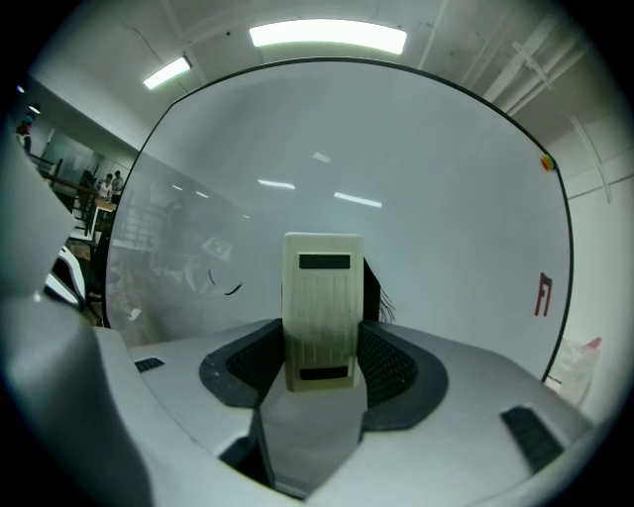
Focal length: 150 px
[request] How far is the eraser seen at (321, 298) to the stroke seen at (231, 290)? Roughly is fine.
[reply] 106 mm
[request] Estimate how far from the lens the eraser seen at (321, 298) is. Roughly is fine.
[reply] 94 mm
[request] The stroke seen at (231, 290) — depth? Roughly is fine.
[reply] 142 mm
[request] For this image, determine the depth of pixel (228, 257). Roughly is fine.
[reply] 147 mm
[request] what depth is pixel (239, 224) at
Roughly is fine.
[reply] 150 mm
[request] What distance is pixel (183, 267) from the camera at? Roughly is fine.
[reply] 158 mm
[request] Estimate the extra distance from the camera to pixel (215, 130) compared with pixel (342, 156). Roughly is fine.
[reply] 45 mm
